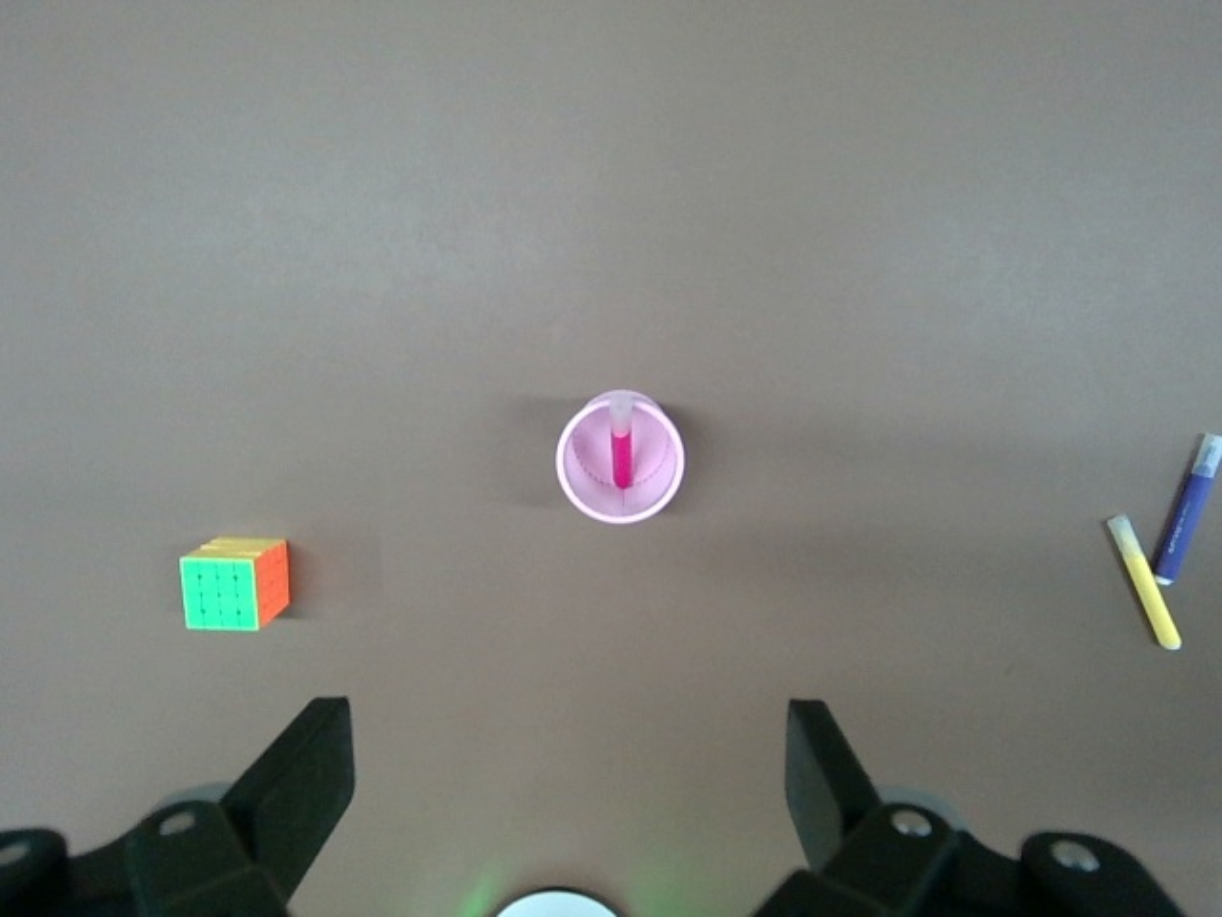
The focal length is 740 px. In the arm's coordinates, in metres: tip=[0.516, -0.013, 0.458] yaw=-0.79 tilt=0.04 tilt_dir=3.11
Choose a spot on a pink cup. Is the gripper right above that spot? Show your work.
Pink cup: at (594, 495)
Spot straight below the gripper: (621, 479)
Offset right in the picture ≈ -0.020 m
Offset up in the picture ≈ -0.008 m
Picture right, in the arm's axes = (cos(yaw), sin(yaw)) = (cos(-0.79), sin(-0.79)) = (0.704, -0.710)
Picture up, in the arm's axes = (-sin(yaw), cos(yaw)) = (0.710, 0.704)
Move = offset right × picture right + offset up × picture up = -0.020 × (0.704, -0.710) + (-0.008) × (0.710, 0.704) = (-0.020, 0.009) m
Goal = tip + move = (0.516, -0.013) + (-0.020, 0.009) = (0.496, -0.004) m
Distance to move = √((-0.020)² + 0.009²) = 0.022 m
Lined up (within 0.02 m)? 0.022 ≥ 0.02, so no
